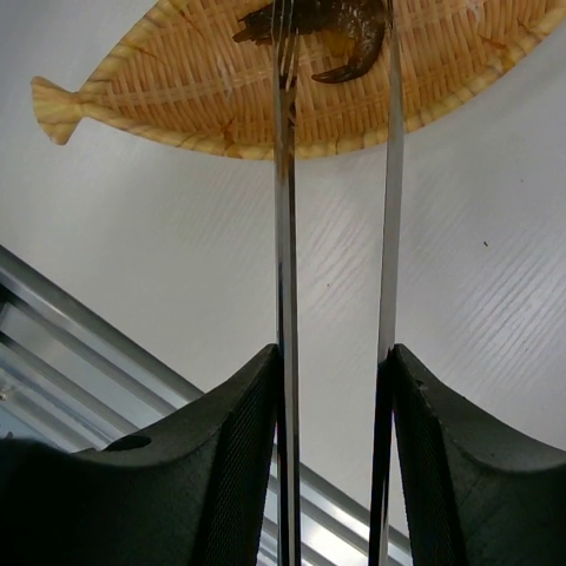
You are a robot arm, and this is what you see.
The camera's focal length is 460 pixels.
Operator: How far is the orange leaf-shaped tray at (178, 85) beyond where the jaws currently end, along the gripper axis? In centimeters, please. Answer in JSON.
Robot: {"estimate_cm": 14.2}
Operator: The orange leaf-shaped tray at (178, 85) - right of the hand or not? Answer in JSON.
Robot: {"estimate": false}
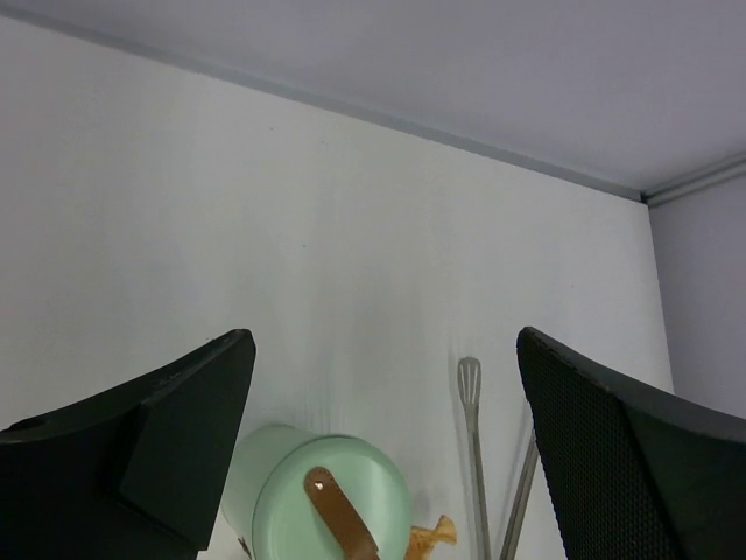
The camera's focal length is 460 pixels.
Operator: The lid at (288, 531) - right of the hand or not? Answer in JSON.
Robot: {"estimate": false}
